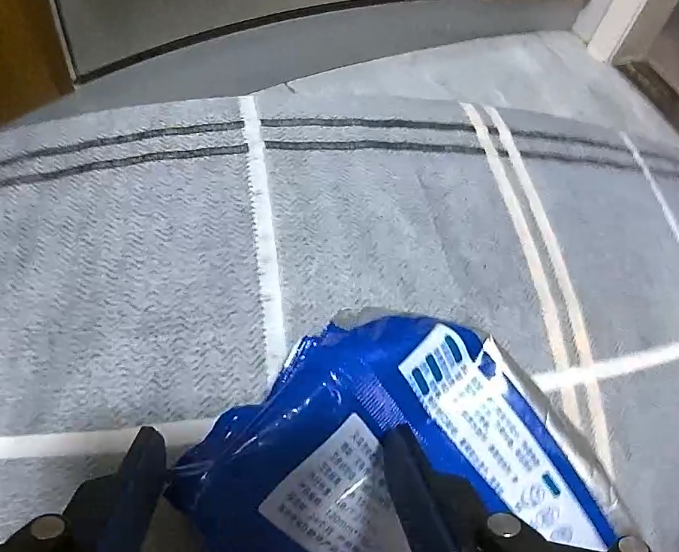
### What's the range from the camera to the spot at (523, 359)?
Approx. 169 millimeters.

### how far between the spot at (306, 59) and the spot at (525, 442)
Approx. 542 millimeters.

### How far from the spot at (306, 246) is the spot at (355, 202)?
Approx. 30 millimeters.

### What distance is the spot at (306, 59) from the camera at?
Approx. 548 millimeters.

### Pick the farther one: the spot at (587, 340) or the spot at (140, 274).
The spot at (587, 340).

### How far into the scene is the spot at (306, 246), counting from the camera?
Approx. 172 millimeters.

